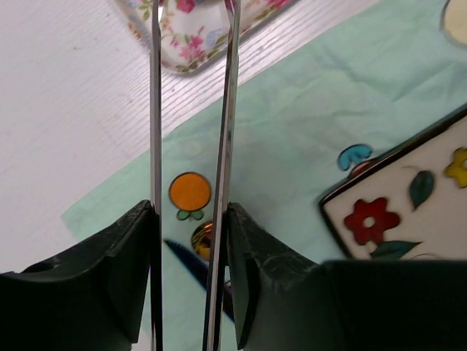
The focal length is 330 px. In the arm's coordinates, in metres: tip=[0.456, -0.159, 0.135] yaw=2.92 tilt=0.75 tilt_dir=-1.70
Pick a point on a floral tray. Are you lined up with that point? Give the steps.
Floral tray: pixel (194, 23)
Going straight down, the gripper lands at: (208, 173)
Gap right in the image ≈ -0.011 m
Gap up in the image ≈ 0.114 m
Image right, in the arm's axes = (cos(yaw), sin(yaw)) = (cos(2.92), sin(2.92)) = (-0.976, 0.220)
Image up, in the arm's axes = (-sin(yaw), cos(yaw)) = (-0.220, -0.976)
Move = gap right × image right + gap up × image up = -0.011 × (-0.976, 0.220) + 0.114 × (-0.220, -0.976) = (-0.014, -0.114) m
New position = tip + move = (0.456, -0.159) + (-0.014, -0.114) = (0.442, -0.273) m
Length of the move = √((-0.014)² + (-0.114)²) = 0.115 m
Lined up (within 0.02 m)? 0.115 ≥ 0.02, so no
